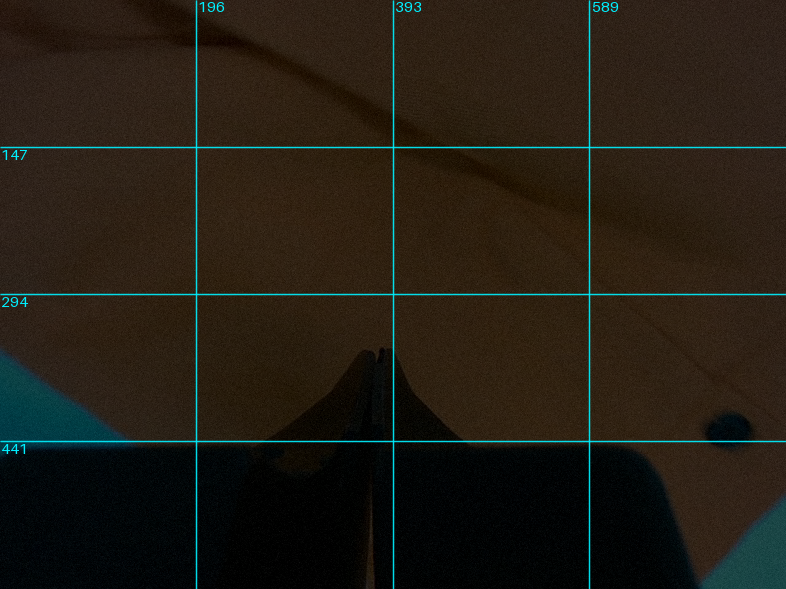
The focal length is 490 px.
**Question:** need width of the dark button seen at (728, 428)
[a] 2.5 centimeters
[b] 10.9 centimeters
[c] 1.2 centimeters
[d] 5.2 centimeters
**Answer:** a

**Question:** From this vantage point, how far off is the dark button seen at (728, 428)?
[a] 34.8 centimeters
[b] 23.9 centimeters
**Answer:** b

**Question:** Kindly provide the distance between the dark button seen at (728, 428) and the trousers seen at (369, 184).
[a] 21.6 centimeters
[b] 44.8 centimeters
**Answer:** a

